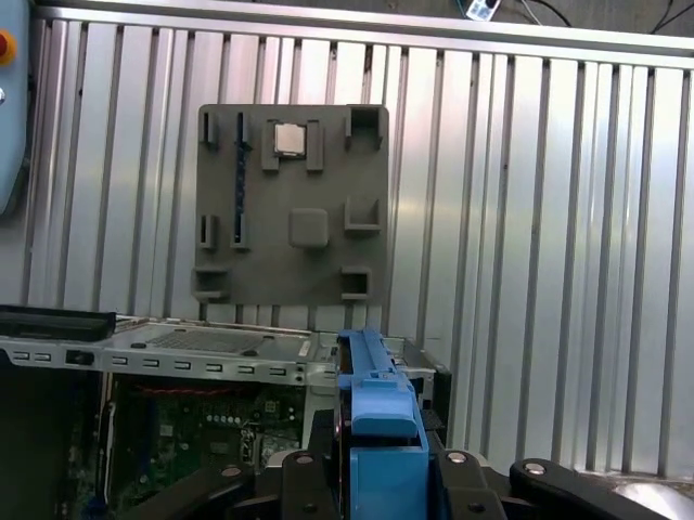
**Depth order question: does the blue side rail at (380, 416) come after the grey moulded tray at (291, 199) going away from the camera? Yes or no?**
No.

**How far off is the small chip at (287, 140) from whoever took this picture?**
~45.7 centimeters.

**Is the spot at (453, 365) out past 100 centimeters from the camera? Yes or no?**
No.

**What's the range from the camera to the spot at (439, 258)?**
~47.4 centimeters.

**Along the viewing direction, how far away is the spot at (359, 187)?**
~46.4 centimeters.

**Estimate how far from the lens the spot at (521, 146) is.**
~47.9 centimeters.

**Tell me the distance from the viewpoint to the spot at (654, 304).**
~47.5 centimeters.

